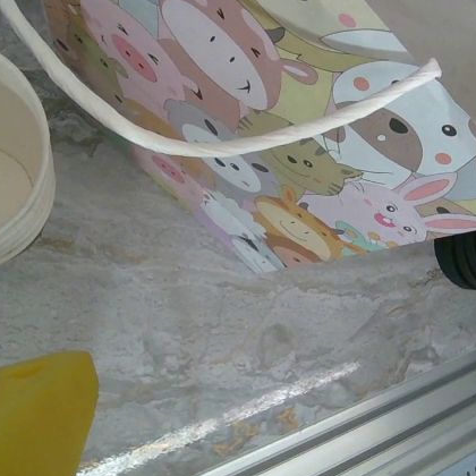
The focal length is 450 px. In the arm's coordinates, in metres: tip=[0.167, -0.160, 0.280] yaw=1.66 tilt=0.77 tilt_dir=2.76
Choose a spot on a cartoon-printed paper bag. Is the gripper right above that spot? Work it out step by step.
Cartoon-printed paper bag: pixel (215, 39)
Going straight down, the gripper lands at: (149, 328)
Offset right in the image ≈ -0.007 m, after correcting for the viewing angle (in raw pixels, the point is right of the landing spot)
Offset up in the image ≈ 0.107 m
Image right, in the arm's axes = (cos(yaw), sin(yaw)) = (cos(1.66), sin(1.66)) = (-0.089, 0.996)
Image up, in the arm's axes = (-sin(yaw), cos(yaw)) = (-0.996, -0.089)
Move = offset right × image right + offset up × image up = -0.007 × (-0.089, 0.996) + 0.107 × (-0.996, -0.089) = (-0.106, -0.016) m
New position = tip + move = (0.167, -0.160) + (-0.106, -0.016) = (0.061, -0.176) m
Length of the move = √((-0.106)² + (-0.016)²) = 0.107 m
Lined up (within 0.02 m)? 0.107 ≥ 0.02, so no
